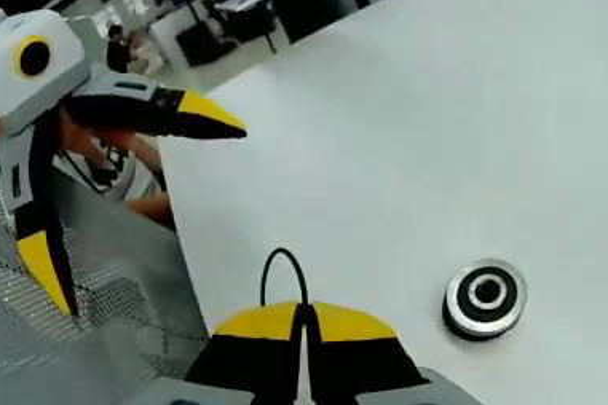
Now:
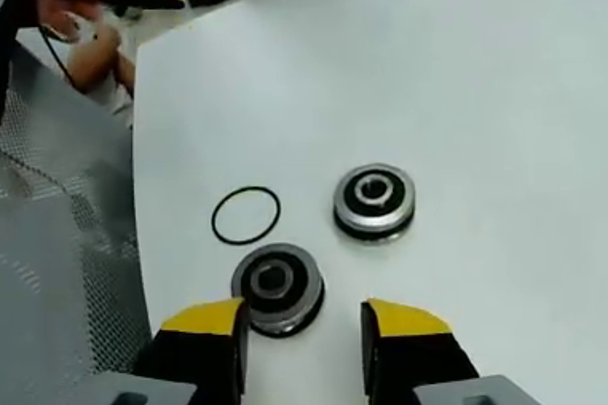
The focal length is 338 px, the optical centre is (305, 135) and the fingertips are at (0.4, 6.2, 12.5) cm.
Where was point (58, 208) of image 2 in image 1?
[117, 340]
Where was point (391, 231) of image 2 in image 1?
[505, 331]
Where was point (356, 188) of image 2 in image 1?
[470, 293]
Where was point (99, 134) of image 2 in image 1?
[140, 240]
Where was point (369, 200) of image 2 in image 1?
[484, 304]
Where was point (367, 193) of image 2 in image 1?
[482, 297]
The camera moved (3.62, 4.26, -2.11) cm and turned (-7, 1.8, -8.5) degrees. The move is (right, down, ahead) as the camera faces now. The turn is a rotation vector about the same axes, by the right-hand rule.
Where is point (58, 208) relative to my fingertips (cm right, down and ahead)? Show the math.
Same point in image 1: (117, 340)
Lens distortion: too large to triangulate
Estimated depth ≈ 18.7 cm
Right of the camera ≈ -17.4 cm
Down from the camera ≈ 5.1 cm
Offset = (right, down, depth) - fingertips = (-17.4, 5.1, 18.7) - (0.4, 6.2, 12.5) = (-17.8, -1.1, 6.2) cm
Is that point where the fingertips would close? no
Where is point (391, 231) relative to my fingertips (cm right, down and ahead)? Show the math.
Same point in image 1: (505, 331)
Lens distortion: too large to triangulate
Estimated depth ≈ 15.6 cm
Right of the camera ≈ 4.2 cm
Down from the camera ≈ 4.7 cm
Offset = (right, down, depth) - fingertips = (4.2, 4.7, 15.6) - (0.4, 6.2, 12.5) = (3.8, -1.5, 3.1) cm
Is that point where the fingertips would close? no
